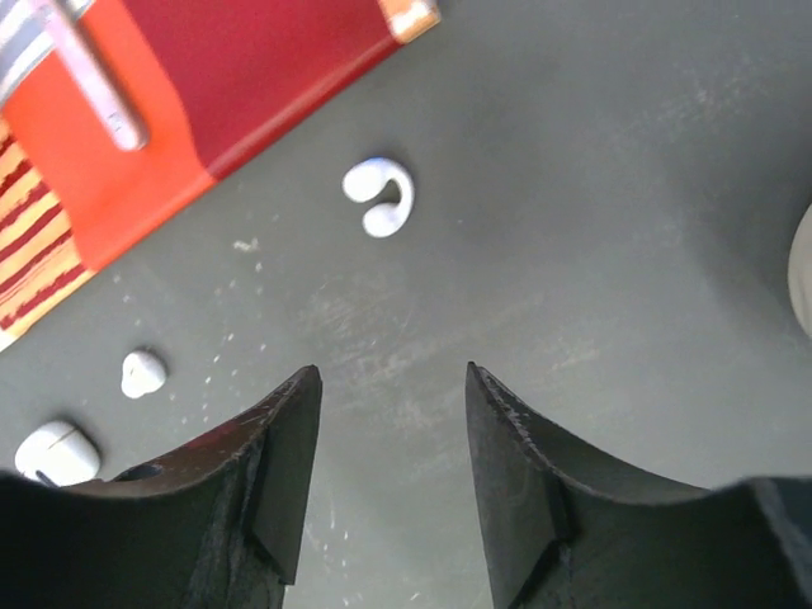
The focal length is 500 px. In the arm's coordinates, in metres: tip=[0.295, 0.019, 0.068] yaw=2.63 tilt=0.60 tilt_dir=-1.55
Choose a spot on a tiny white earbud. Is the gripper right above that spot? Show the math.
Tiny white earbud: at (142, 371)
Going straight down, the gripper lands at: (442, 311)
Error right in the image ≈ -0.156 m
Error up in the image ≈ -0.051 m
Image right, in the arm's axes = (cos(yaw), sin(yaw)) = (cos(2.63), sin(2.63)) = (-0.872, 0.490)
Image up, in the arm's axes = (-sin(yaw), cos(yaw)) = (-0.490, -0.872)
Move = error right × image right + error up × image up = -0.156 × (-0.872, 0.490) + (-0.051) × (-0.490, -0.872) = (0.161, -0.032) m
Goal = tip + move = (0.295, 0.019) + (0.161, -0.032) = (0.456, -0.013) m
Distance to move = √(0.161² + (-0.032)²) = 0.164 m
Lined up (within 0.02 m)? 0.164 ≥ 0.02, so no
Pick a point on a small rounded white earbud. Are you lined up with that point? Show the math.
Small rounded white earbud: at (368, 178)
Going straight down, the gripper lands at: (442, 311)
Error right in the image ≈ -0.026 m
Error up in the image ≈ 0.052 m
Image right, in the arm's axes = (cos(yaw), sin(yaw)) = (cos(2.63), sin(2.63)) = (-0.872, 0.490)
Image up, in the arm's axes = (-sin(yaw), cos(yaw)) = (-0.490, -0.872)
Move = error right × image right + error up × image up = -0.026 × (-0.872, 0.490) + 0.052 × (-0.490, -0.872) = (-0.003, -0.058) m
Goal = tip + move = (0.295, 0.019) + (-0.003, -0.058) = (0.292, -0.039) m
Distance to move = √((-0.003)² + (-0.058)²) = 0.058 m
Lined up (within 0.02 m)? 0.058 ≥ 0.02, so no
